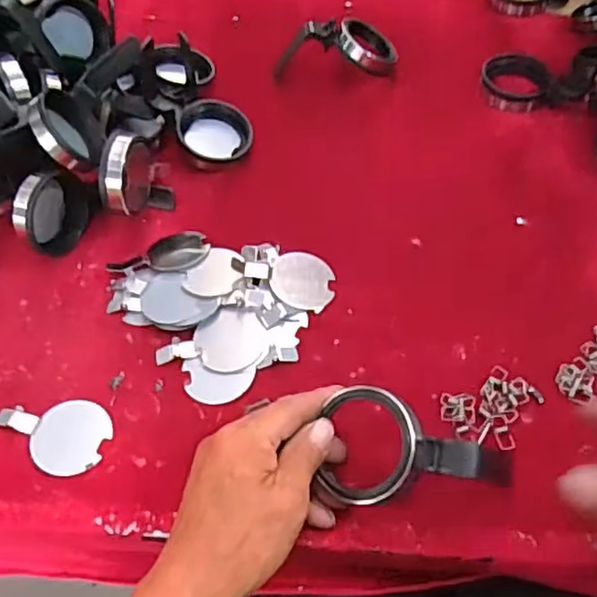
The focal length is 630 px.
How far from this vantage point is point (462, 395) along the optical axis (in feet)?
1.473

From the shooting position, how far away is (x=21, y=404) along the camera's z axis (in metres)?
0.453

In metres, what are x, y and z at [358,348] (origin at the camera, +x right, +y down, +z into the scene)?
(0.046, 0.038, 0.480)

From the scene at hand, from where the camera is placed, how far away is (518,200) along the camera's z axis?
565 mm

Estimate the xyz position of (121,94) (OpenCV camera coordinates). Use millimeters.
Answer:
(-176, -202, 628)

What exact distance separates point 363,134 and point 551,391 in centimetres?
31.1

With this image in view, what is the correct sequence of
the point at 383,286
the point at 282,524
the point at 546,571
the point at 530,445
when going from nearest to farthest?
the point at 282,524 < the point at 546,571 < the point at 530,445 < the point at 383,286

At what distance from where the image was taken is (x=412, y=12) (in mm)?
730

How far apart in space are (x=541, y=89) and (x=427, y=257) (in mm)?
232

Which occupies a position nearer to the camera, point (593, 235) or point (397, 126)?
point (593, 235)

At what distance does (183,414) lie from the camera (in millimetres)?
451

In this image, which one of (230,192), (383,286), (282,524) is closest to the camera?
(282,524)

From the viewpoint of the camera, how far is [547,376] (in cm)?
45.6

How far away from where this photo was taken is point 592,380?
45.1cm

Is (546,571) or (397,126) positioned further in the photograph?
(397,126)

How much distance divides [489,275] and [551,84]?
0.231 meters

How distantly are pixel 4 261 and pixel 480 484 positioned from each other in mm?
417

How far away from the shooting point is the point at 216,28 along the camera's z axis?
73.7 centimetres

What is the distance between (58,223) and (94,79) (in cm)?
13.7

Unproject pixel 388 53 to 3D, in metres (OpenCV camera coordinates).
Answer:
(0.095, -0.259, 0.667)

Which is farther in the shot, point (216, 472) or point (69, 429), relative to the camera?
point (69, 429)

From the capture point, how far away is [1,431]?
0.445 metres

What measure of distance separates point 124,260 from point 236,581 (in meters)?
0.296
